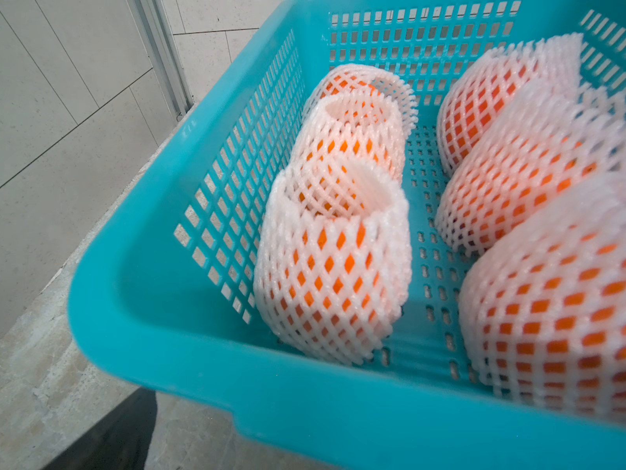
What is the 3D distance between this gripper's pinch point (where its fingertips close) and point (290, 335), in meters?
0.026

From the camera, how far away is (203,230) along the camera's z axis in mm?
110

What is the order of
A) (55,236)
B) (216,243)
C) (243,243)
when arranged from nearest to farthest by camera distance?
(216,243)
(243,243)
(55,236)

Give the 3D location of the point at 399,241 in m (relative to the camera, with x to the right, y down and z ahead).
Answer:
(0.032, 0.003, 0.104)

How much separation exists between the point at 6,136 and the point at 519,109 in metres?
0.353

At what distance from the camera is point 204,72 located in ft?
1.276

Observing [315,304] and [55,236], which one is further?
[55,236]

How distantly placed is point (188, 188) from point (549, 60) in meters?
0.234

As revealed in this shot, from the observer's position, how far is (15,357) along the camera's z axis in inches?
5.66

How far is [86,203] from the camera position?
0.820ft

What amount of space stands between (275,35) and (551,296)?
0.690 feet

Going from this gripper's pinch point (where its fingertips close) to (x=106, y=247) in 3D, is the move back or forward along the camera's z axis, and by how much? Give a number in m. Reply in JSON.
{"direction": "back", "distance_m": 0.019}

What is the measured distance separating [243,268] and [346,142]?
84 millimetres

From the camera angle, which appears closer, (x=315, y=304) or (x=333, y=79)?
(x=315, y=304)

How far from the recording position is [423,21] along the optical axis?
246mm

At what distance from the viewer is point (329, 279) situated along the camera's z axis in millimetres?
99

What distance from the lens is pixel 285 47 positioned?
8.31 inches

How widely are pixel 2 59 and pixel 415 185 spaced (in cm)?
34.2

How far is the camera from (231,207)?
13.1 centimetres

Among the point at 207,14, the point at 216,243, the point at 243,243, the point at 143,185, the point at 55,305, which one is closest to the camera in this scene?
the point at 143,185

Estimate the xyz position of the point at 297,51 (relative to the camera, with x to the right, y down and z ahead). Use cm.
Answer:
(-1.6, -15.2, 24.0)

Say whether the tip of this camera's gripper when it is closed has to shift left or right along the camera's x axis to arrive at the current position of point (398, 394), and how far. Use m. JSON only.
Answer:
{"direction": "right", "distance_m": 0.027}

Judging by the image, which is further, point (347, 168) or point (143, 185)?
point (347, 168)

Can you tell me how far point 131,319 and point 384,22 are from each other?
0.957ft

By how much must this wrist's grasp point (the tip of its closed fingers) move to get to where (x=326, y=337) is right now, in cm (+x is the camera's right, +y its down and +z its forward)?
(1.7, -1.5, 1.6)

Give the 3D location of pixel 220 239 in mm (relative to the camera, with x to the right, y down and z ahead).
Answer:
(-45, 2, 122)

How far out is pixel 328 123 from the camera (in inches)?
5.77
